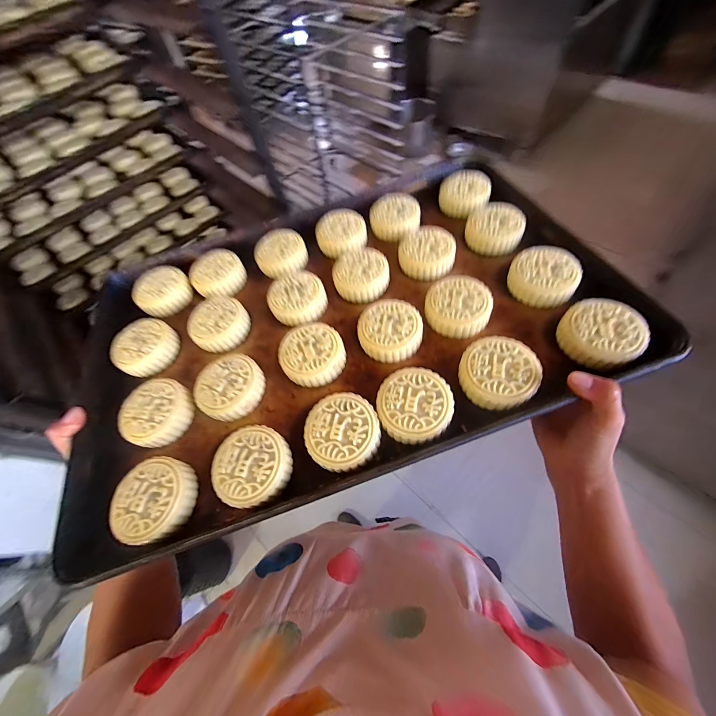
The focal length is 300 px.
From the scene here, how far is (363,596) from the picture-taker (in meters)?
0.265

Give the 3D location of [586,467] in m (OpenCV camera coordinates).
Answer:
(0.215, 0.103, 0.287)

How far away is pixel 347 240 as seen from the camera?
426 mm

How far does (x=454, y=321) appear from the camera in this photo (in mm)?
331

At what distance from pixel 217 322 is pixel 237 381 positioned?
0.096 m

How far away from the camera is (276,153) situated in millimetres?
2098

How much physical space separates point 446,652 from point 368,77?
2992 mm

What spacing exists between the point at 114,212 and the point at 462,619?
1231mm

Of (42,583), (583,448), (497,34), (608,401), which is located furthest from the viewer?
(497,34)

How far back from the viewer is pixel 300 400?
33.4 centimetres

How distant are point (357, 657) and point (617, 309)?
0.377m

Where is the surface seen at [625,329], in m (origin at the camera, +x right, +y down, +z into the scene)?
(0.256, -0.027, 0.291)

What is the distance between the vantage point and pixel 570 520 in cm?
31.2

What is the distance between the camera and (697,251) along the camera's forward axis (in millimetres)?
1402

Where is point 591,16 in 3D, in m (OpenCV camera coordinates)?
(1.228, -1.796, 1.597)

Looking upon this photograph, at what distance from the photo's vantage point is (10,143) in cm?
74.2

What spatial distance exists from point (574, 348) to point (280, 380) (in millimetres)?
311

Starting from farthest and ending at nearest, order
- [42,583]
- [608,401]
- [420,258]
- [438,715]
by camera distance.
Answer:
[42,583]
[420,258]
[608,401]
[438,715]

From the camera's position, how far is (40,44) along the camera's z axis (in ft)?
2.402

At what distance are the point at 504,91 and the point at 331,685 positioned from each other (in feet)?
9.798

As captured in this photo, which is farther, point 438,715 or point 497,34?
point 497,34

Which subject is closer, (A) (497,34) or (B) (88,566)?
(B) (88,566)

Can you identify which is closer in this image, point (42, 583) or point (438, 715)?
point (438, 715)
